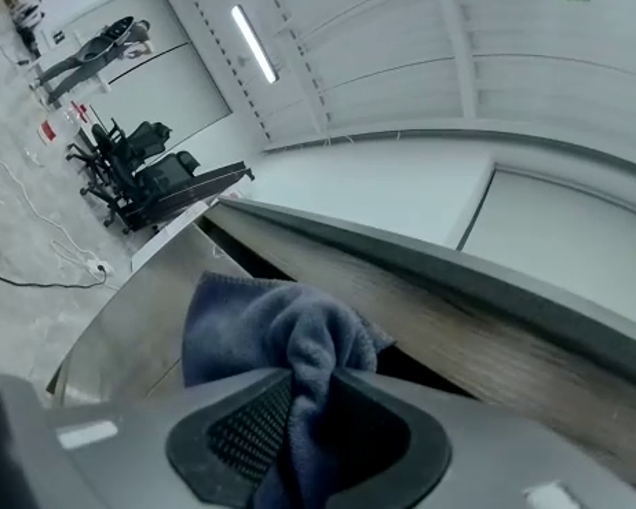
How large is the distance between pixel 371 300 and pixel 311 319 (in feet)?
0.16

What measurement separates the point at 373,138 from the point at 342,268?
8.104 feet

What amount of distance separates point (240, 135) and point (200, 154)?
2.778 feet

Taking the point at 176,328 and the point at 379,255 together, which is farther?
the point at 176,328

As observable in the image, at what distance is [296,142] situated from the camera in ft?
10.13

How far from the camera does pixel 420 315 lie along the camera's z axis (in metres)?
0.11

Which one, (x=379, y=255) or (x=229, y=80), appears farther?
(x=229, y=80)

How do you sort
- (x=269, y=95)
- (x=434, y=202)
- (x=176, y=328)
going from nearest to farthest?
(x=176, y=328) → (x=434, y=202) → (x=269, y=95)

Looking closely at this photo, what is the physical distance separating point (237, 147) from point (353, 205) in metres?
3.34

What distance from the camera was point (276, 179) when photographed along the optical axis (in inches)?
90.58

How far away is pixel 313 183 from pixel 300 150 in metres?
1.50

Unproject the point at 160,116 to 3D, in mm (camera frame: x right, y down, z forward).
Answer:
(-2609, -2361, 2601)

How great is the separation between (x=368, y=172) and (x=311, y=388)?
1.66m

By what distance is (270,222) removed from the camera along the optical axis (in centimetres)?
27.4

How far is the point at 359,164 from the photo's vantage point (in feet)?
5.63

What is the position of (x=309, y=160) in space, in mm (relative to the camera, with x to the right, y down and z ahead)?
(-103, -1126, 2357)

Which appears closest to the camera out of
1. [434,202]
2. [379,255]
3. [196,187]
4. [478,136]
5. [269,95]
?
[379,255]

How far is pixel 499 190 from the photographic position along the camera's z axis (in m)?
1.11

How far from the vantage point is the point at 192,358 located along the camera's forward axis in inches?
4.39

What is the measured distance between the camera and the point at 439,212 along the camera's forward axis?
3.089 feet

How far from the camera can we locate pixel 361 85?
1909 mm

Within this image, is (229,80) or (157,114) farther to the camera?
(229,80)

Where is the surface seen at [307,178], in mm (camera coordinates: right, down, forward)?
(-97, -736, 1929)
